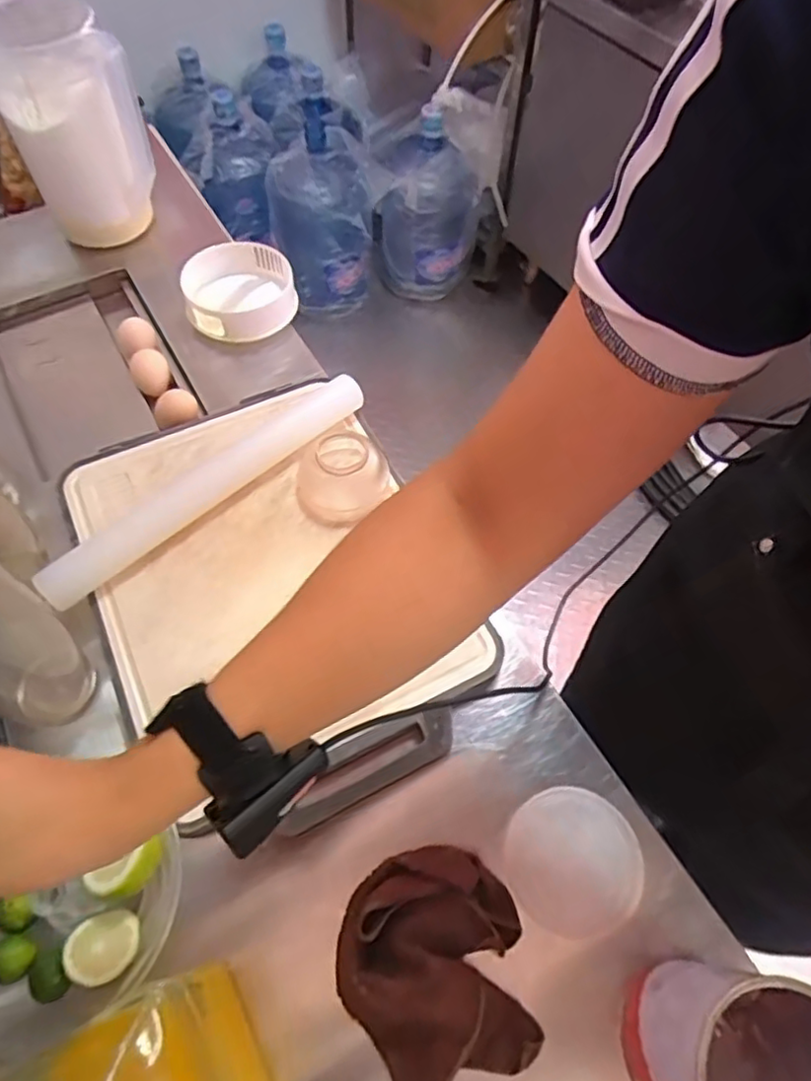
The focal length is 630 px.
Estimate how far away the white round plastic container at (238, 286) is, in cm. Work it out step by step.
Opposite edges: (180, 290), (296, 291)
Actual size ~ 13.9 cm
Size in pixels = sqrt((296 - 180)**2 + (291 - 290)**2) = 116 px
Distance = focal length * actual size / size in pixels = 630 * 13.9 / 116 = 75.5 cm
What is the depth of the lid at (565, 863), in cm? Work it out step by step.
Opposite edges: (573, 786), (574, 940)
Actual size ~ 11.8 cm
Size in pixels = sqrt((574 - 573)**2 + (940 - 786)**2) = 154 px
Distance = focal length * actual size / size in pixels = 630 * 11.8 / 154 = 48.3 cm
